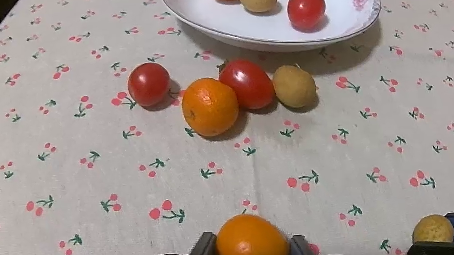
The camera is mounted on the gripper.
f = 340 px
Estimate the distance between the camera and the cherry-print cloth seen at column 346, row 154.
about 8.3 inches

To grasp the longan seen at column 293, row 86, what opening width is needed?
about 1.1 inches

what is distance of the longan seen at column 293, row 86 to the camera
about 8.3 inches

